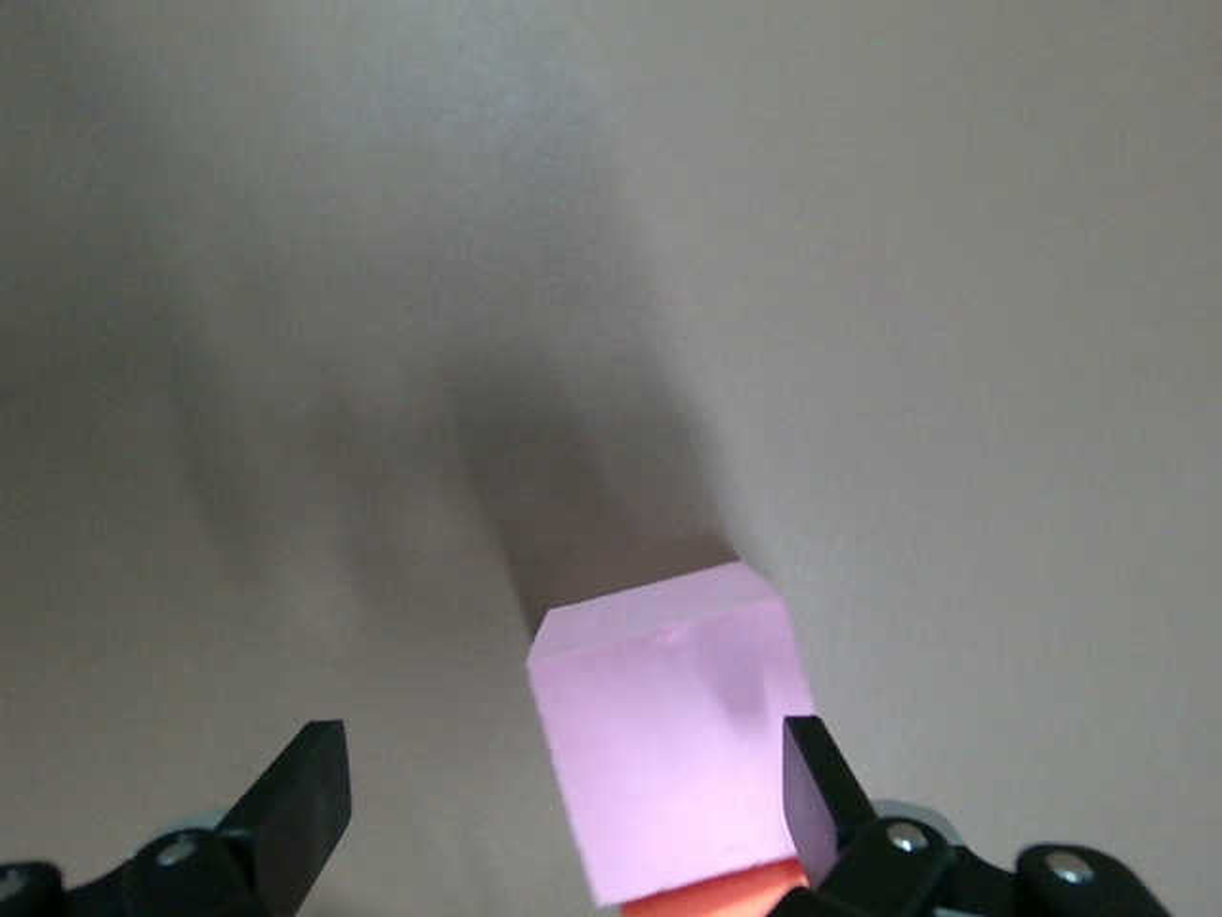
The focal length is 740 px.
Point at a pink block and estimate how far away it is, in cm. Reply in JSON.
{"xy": [669, 682], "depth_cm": 16.8}
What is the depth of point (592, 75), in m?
0.233
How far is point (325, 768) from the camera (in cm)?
13.8
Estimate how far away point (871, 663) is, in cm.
22.8
